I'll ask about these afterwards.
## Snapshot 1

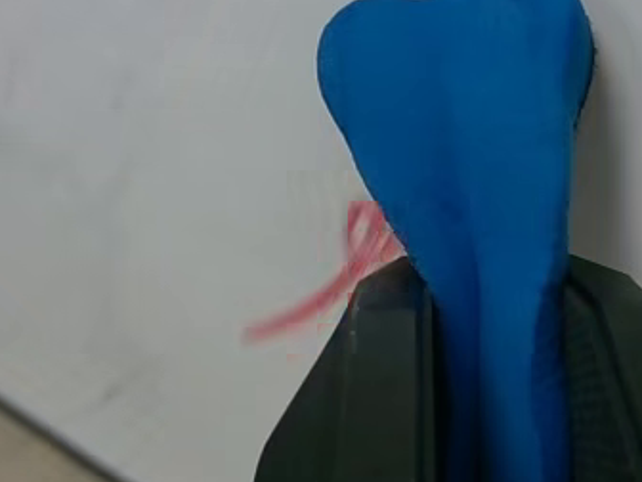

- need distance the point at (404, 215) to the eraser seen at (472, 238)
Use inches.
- Approximately 0.4 in
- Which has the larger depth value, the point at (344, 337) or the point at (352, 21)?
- The point at (352, 21)
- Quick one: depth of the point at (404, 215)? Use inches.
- Approximately 3.6 in
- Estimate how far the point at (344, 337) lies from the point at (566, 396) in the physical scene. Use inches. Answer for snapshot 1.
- Approximately 1.0 in
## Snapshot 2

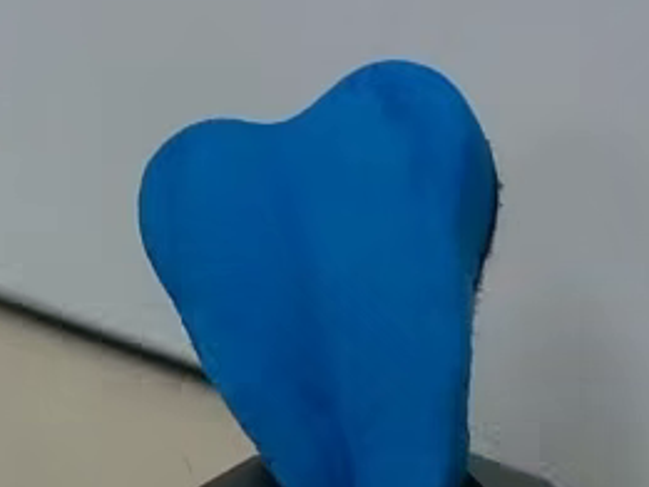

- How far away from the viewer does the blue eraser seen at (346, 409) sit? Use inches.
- Approximately 3.1 in
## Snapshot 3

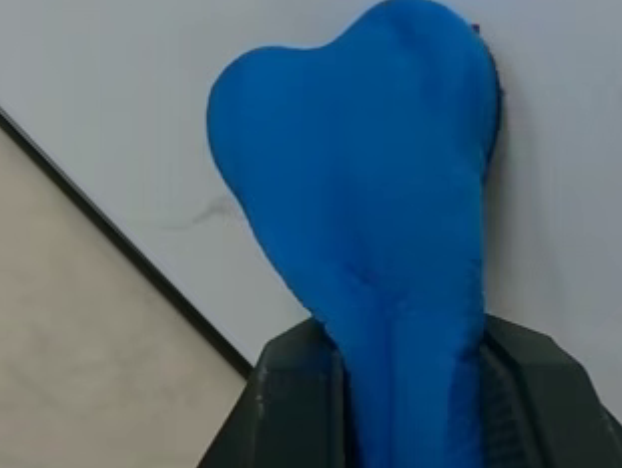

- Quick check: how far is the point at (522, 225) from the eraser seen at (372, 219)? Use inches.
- Approximately 1.0 in
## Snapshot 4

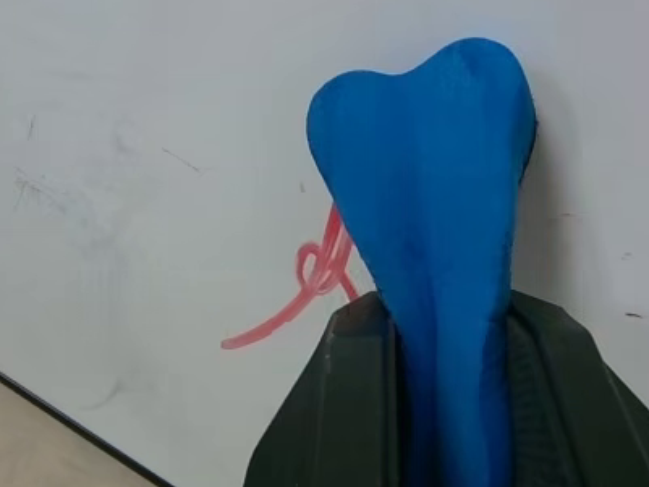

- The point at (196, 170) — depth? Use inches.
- Approximately 5.6 in
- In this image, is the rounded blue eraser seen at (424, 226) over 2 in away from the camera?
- Yes
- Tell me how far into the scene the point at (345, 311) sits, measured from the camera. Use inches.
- Approximately 3.6 in
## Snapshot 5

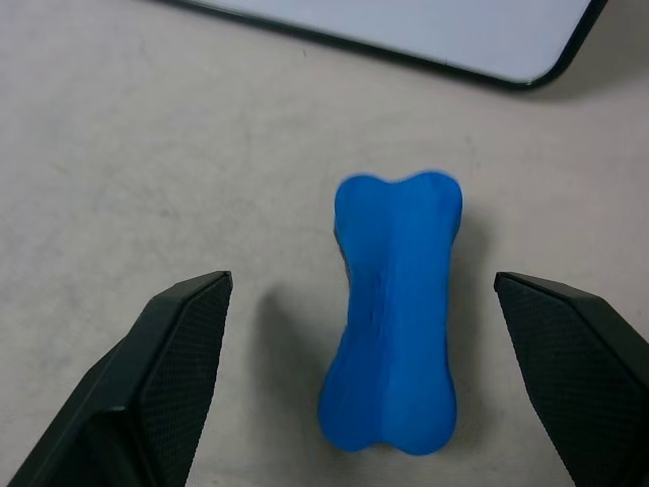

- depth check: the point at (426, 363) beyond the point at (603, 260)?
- No
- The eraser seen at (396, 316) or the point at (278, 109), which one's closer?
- The eraser seen at (396, 316)
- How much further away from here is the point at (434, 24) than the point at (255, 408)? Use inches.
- Approximately 1.0 in
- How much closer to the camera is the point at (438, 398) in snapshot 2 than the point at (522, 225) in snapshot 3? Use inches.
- 0.9 in
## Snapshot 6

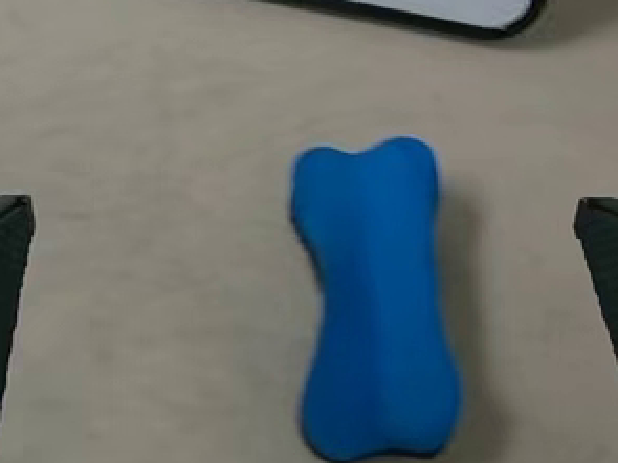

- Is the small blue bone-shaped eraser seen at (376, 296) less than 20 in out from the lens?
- Yes
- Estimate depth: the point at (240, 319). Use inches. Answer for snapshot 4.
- Approximately 6.0 in
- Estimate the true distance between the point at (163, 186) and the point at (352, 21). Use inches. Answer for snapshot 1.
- Approximately 2.7 in
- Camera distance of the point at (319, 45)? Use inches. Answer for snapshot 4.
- Approximately 4.7 in
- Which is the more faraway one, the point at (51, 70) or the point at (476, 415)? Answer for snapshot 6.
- The point at (51, 70)
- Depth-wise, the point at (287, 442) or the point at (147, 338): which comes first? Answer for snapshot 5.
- The point at (147, 338)
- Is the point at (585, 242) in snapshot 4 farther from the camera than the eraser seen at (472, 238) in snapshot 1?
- Yes
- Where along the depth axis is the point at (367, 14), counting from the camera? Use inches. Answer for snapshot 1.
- Approximately 3.9 in
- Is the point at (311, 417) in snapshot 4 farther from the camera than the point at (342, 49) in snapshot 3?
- No
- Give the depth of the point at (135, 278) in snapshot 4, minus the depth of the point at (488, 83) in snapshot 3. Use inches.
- 3.0 in
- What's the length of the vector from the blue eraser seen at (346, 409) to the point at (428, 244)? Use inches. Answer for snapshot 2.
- Approximately 0.7 in
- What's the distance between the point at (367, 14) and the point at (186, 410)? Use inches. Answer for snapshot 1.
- Approximately 4.2 in
